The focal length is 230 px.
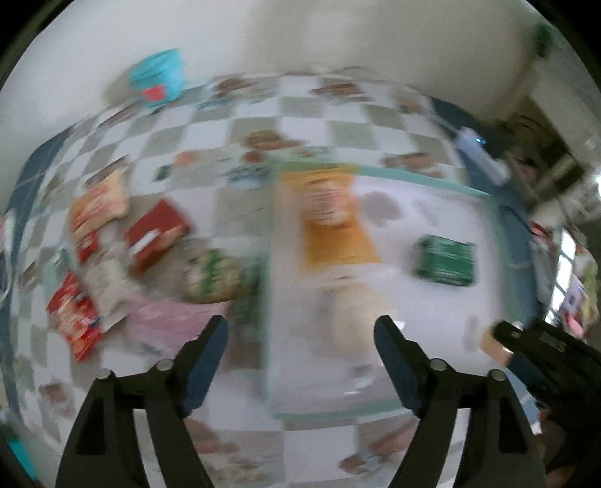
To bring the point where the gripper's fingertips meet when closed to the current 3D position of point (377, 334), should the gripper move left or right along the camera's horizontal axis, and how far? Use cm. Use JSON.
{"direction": "right", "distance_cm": 3.8}

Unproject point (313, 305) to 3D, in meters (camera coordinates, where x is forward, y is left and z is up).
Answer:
(0.201, -0.012, -0.042)

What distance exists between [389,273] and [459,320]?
0.340 feet

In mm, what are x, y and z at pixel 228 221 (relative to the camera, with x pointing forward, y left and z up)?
(224, 71, 37)

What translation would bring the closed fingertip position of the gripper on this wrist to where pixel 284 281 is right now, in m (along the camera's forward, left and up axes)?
(0.075, 0.013, 0.014)

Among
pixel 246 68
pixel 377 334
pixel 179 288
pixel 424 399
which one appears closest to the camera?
pixel 424 399

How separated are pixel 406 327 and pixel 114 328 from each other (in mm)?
300

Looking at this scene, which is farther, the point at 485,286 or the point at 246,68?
the point at 246,68

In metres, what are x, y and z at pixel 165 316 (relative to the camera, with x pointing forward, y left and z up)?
(0.148, 0.101, -0.044)

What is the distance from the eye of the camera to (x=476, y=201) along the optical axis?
24.9 cm

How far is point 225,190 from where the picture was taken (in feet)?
0.771

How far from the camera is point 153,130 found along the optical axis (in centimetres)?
26.5

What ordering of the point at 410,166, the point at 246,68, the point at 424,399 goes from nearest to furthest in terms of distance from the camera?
the point at 424,399, the point at 410,166, the point at 246,68

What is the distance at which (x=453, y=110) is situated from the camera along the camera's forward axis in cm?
35.3

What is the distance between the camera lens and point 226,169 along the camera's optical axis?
0.244 m

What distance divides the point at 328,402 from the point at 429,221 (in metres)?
0.224

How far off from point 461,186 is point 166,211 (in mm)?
343

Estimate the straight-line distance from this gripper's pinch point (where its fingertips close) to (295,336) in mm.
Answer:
69

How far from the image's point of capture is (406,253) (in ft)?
0.737

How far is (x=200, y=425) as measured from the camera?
15.7 cm

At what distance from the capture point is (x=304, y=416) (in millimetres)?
168

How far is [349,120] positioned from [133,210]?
0.314 meters

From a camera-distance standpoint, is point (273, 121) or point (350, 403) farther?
point (273, 121)

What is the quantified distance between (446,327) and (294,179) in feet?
0.732

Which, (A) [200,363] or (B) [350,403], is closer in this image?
(A) [200,363]

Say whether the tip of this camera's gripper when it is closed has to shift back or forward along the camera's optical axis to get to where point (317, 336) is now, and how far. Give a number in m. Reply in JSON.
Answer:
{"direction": "forward", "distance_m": 0.062}

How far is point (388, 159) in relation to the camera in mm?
266
